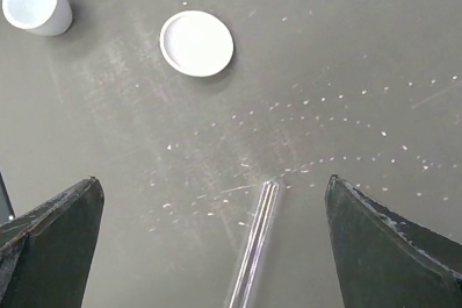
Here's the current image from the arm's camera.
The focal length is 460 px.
### Before the grasp: does the white lid at x=196, y=42 fit within a 7 cm grip aperture?
yes

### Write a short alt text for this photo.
A robot gripper's view of a grey surface scattered with white specks, with a clear rod and small white items on it.

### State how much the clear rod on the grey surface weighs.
The photo can't show how much the clear rod weighs, so I can't tell.

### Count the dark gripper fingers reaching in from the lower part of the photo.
There are two dark gripper fingers.

### Please report the distance between the lens and the white lid at x=196, y=42.
The camera is 33.0 cm from the white lid at x=196, y=42.

